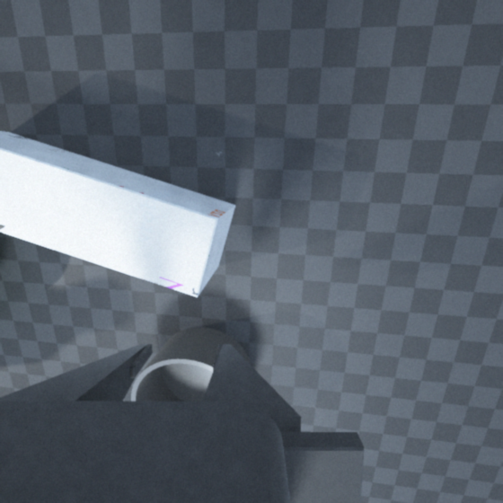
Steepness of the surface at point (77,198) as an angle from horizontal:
0°
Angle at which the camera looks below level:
72°
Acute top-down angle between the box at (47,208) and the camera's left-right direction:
17°
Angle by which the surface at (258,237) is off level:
0°
